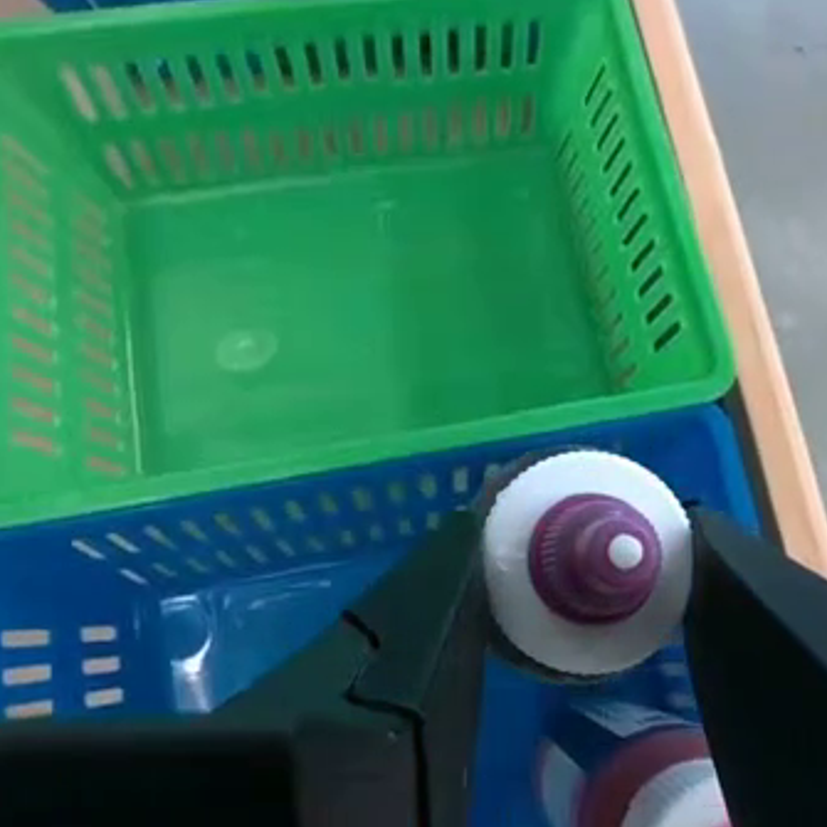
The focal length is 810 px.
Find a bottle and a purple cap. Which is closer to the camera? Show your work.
Bottle: pixel (628, 776), depth ≈ 12.4 cm
Purple cap: pixel (593, 536), depth ≈ 9.2 cm
Depths: 9.2 < 12.4
Answer: purple cap
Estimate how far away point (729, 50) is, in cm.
127.0
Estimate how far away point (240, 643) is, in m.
0.20
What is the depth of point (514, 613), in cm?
9.5
